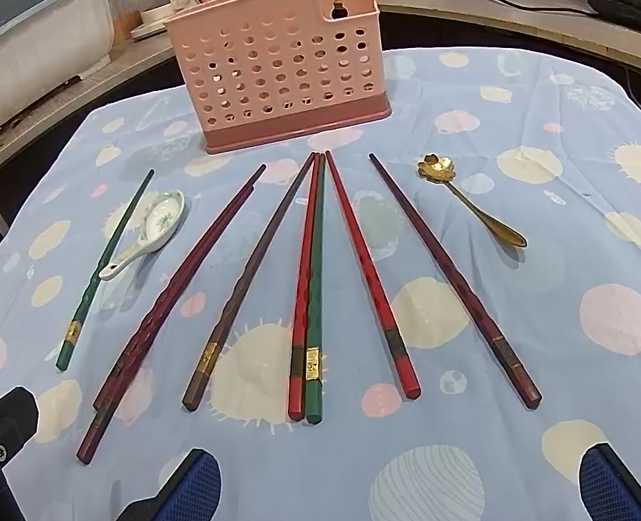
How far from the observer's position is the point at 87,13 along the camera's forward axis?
61.7 centimetres

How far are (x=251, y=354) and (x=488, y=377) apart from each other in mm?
125

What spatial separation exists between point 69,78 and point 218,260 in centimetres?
65.0

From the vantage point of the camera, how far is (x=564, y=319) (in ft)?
0.679

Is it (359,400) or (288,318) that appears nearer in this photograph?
(359,400)

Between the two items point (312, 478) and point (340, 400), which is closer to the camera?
point (312, 478)

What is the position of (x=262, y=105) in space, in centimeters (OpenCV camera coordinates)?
(-5.8, -14.5, 39.9)

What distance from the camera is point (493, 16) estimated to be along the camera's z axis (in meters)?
0.618

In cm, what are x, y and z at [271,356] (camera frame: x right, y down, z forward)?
(-2.7, 5.0, 23.2)

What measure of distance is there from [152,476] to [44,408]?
0.108 m

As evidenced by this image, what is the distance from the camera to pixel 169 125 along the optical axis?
516 mm

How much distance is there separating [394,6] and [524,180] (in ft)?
2.030

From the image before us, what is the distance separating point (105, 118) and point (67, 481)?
53.5 centimetres

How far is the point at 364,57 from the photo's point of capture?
378 mm

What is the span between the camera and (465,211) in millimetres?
282

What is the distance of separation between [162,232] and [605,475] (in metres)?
0.322

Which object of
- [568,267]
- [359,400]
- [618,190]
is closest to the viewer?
[359,400]

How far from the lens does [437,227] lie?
27.8cm

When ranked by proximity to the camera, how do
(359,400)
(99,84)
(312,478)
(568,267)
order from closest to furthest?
(312,478) < (359,400) < (568,267) < (99,84)

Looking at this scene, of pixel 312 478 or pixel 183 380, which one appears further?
pixel 183 380

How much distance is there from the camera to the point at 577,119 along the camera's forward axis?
0.349 meters

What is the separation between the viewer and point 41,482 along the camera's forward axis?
197 mm

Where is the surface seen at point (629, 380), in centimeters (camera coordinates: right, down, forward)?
(14.7, 5.4, 17.0)
